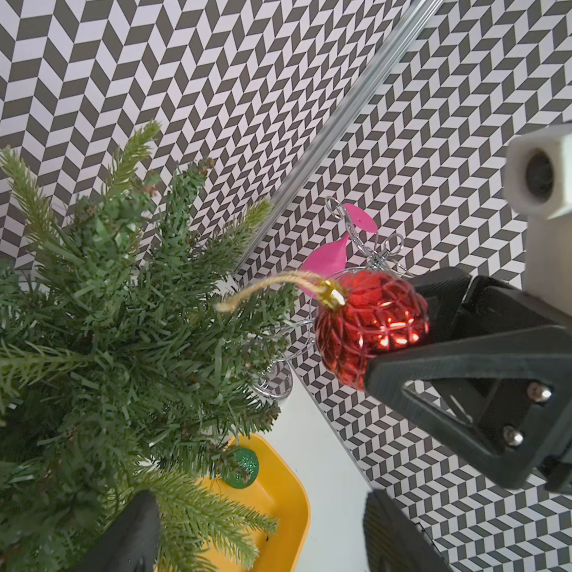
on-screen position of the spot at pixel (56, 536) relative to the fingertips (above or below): Below
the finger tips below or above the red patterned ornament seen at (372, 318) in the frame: Below
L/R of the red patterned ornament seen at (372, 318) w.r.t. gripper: Right
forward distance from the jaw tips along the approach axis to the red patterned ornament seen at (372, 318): 7.1 cm
